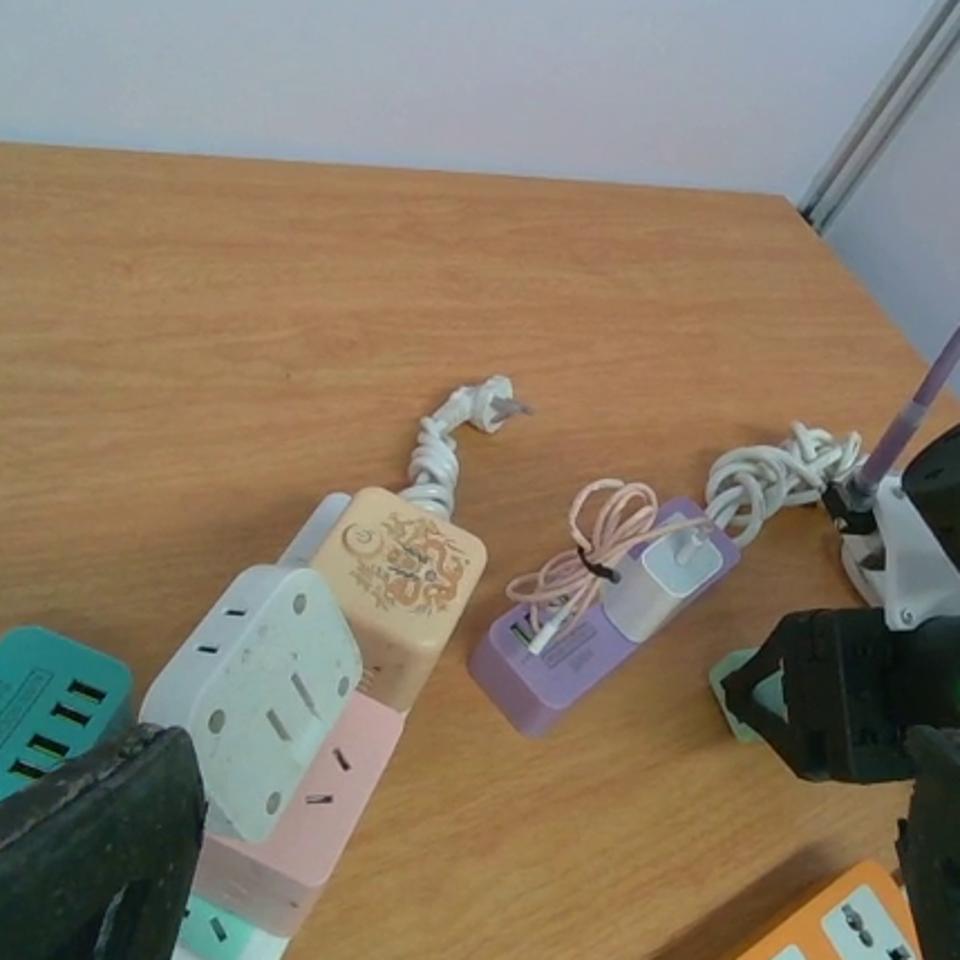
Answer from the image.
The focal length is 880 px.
From the camera's view, if the gripper moved a little leftward, would the space between it and the plug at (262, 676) get larger or smaller?
A: smaller
B: larger
-> A
When the plug is spotted before the purple power strip during a straight side-to-side glance across the photo, toward which side, right or left, is the glance moving?
A: left
B: right
-> B
Suppose the plug and the purple power strip were shifted, keeping their distances from the camera, so it looked straight through both. Which would be at the back, the purple power strip or the plug?
A: the plug
B: the purple power strip
-> B
Would a camera move just long enough to touch the purple power strip be too short to touch the plug?
A: yes
B: no
-> B
